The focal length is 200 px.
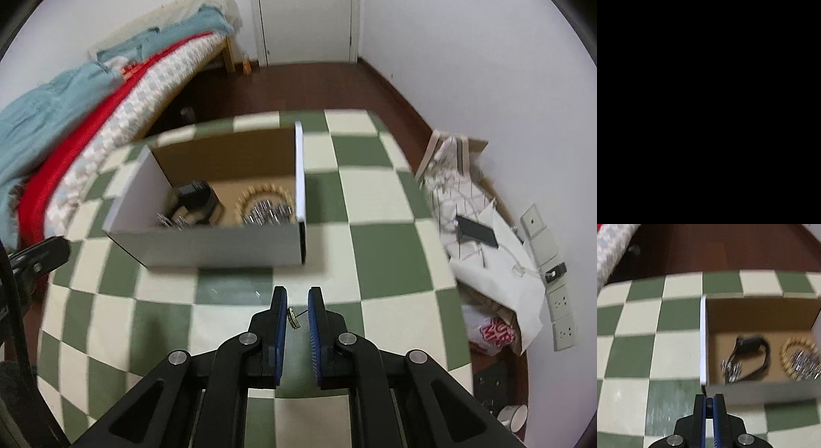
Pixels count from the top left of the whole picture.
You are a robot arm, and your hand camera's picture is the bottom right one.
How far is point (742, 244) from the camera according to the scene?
4.482ft

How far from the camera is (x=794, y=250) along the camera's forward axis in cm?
132.5

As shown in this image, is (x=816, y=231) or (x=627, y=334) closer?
(x=627, y=334)

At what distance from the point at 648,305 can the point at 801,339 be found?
0.895 feet

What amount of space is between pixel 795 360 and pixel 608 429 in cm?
28.0

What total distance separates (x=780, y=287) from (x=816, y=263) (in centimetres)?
113.3

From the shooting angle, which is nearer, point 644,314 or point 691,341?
point 691,341

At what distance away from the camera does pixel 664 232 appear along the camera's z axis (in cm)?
157.8

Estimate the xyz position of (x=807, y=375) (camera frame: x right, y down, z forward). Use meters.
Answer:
(0.139, 0.054, 0.260)

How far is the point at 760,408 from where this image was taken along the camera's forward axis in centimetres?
24.0

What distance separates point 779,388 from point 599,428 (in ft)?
0.778

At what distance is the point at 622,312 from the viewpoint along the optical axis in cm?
35.8

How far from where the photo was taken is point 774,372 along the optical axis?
269 mm

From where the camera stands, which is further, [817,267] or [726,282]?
[817,267]

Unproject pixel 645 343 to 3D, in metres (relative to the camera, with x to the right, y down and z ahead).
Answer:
(-0.101, 0.011, 0.311)

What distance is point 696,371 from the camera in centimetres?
27.8

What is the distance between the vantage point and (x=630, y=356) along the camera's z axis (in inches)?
11.69
